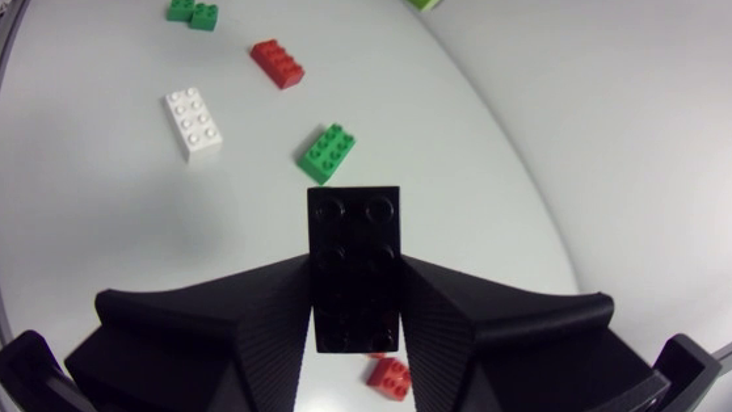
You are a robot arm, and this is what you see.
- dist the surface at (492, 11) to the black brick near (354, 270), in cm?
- 74.9 centimeters
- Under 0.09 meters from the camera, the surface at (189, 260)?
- No
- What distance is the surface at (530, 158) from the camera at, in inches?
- 25.7 inches
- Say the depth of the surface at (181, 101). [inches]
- 8.2 inches
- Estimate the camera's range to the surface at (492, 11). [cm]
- 56.9 centimeters
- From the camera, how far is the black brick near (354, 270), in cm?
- 10.3 centimeters
